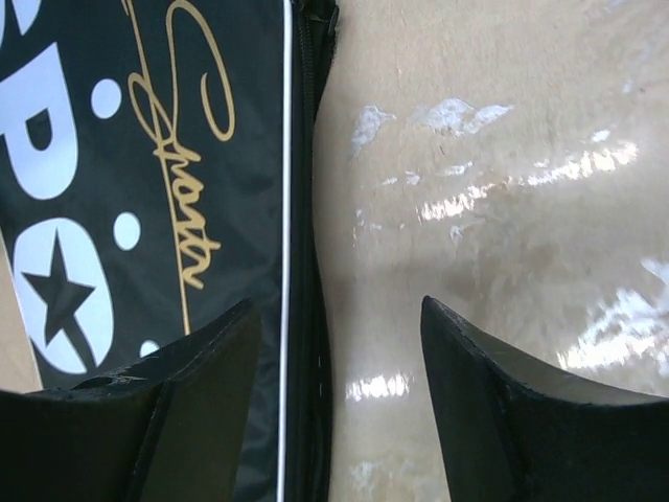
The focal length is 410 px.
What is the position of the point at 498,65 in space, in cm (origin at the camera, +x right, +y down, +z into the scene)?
(6.5, -8.0, 17.0)

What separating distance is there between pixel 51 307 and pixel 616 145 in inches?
11.55

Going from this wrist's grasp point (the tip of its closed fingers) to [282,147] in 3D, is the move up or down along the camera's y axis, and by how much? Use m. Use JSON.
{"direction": "up", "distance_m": 0.064}

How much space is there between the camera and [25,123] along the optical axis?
0.226 meters

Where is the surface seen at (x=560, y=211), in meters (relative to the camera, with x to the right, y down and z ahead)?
(0.089, -0.019, 0.167)

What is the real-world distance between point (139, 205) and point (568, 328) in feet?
0.666

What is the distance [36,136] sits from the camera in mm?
223

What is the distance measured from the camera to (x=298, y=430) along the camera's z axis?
0.616 ft

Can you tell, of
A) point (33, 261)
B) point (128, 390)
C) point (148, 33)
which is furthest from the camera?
point (33, 261)

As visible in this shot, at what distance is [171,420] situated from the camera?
0.072m

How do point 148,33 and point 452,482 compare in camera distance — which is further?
point 148,33

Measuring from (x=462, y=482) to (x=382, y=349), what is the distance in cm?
10.5

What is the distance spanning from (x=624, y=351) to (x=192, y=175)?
0.198m

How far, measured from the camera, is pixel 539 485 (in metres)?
0.064

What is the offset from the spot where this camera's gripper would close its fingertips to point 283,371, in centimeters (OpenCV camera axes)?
(-2.5, 3.4, 3.7)

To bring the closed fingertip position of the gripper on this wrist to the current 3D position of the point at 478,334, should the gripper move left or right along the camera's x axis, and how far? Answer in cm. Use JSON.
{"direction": "right", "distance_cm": 3.6}

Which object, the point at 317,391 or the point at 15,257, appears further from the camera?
the point at 15,257

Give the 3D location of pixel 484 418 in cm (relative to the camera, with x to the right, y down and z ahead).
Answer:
(2.8, 3.2, 8.1)

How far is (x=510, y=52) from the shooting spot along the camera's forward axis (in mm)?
168

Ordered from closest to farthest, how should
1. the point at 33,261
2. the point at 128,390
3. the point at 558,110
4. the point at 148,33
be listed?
1. the point at 128,390
2. the point at 558,110
3. the point at 148,33
4. the point at 33,261

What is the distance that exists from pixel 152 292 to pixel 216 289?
0.038 m

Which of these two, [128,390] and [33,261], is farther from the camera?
[33,261]

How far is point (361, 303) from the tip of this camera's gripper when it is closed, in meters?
0.054

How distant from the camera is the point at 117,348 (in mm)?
215

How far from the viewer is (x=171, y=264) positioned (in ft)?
0.643

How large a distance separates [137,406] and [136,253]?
16.1 cm

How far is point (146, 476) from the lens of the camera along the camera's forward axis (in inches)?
2.59
